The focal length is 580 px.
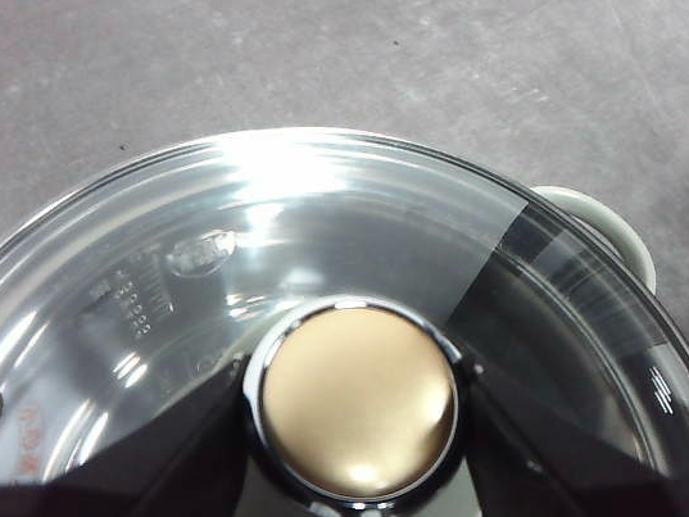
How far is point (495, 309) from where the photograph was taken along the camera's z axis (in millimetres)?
221

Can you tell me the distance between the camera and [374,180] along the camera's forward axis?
0.720ft

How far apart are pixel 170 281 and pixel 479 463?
0.138 metres

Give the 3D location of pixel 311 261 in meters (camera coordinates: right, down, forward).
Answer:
(-0.013, 0.001, 0.224)

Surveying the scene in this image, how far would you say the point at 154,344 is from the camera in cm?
21.1

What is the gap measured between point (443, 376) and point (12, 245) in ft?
0.488

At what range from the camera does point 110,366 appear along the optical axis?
0.662 ft

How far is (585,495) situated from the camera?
0.235ft

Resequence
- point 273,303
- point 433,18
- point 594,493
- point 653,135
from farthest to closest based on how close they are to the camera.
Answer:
point 433,18 → point 653,135 → point 273,303 → point 594,493

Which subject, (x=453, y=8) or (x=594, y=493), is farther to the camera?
(x=453, y=8)

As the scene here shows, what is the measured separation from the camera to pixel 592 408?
0.204m

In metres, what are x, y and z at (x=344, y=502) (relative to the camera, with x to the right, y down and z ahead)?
(0.000, 0.042, 0.102)

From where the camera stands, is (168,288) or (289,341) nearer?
(289,341)

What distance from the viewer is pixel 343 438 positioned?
10.5cm

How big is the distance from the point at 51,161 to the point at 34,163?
0.010 metres

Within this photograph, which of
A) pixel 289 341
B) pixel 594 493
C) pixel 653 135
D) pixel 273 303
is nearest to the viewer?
pixel 594 493

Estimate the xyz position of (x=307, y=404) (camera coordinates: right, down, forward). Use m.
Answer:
(-0.007, 0.027, 0.108)

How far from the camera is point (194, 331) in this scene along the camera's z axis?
217 mm

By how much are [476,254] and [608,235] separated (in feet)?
0.194

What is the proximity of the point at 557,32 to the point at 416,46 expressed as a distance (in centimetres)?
12.4

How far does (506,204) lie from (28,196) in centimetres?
28.6

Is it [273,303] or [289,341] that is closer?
[289,341]

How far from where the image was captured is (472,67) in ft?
1.475
